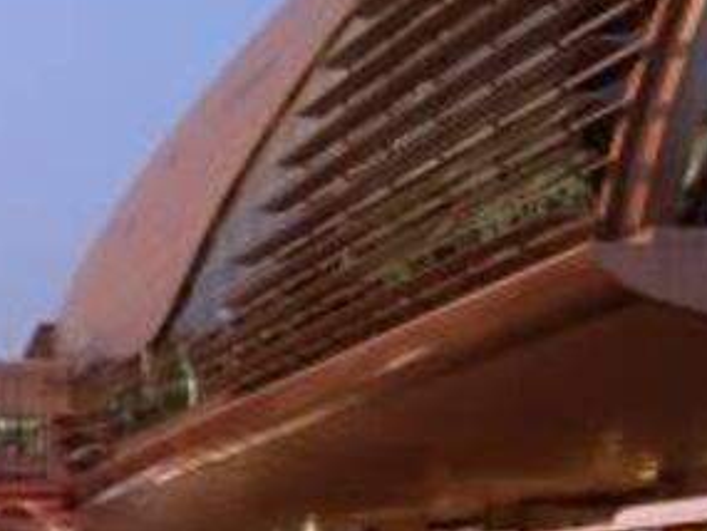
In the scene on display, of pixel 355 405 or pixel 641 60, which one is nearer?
pixel 641 60

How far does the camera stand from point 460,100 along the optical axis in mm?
51439

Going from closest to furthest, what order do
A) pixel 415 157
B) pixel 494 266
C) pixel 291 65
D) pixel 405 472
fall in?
1. pixel 494 266
2. pixel 415 157
3. pixel 405 472
4. pixel 291 65

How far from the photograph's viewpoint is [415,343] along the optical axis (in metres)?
47.0

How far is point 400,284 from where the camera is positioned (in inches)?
2078

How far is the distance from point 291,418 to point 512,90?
44.3 ft

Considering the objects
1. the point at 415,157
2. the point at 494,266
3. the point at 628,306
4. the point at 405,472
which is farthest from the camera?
the point at 405,472

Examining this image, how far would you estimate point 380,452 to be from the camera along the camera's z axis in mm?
59961

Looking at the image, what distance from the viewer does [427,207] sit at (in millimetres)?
52045

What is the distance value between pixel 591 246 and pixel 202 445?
32.0 m

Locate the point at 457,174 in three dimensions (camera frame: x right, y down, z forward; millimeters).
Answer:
(2075, -1809, 50507)

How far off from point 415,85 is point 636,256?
18.4 meters

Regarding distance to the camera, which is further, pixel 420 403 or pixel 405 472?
pixel 405 472

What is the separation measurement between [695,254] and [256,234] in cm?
3911

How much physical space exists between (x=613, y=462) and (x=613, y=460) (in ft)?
1.90

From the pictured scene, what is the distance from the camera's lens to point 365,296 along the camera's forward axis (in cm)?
5578

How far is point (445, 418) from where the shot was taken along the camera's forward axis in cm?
5217

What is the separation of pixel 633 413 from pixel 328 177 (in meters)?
15.6

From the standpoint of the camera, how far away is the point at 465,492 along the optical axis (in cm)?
6967

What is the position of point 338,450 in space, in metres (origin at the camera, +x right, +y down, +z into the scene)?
(-0.36, 4.45, 60.78)

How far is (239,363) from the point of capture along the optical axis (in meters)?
69.5

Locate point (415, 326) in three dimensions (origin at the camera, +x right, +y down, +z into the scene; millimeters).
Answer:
(1145, 1126, 46877)

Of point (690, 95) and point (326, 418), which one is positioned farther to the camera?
point (326, 418)
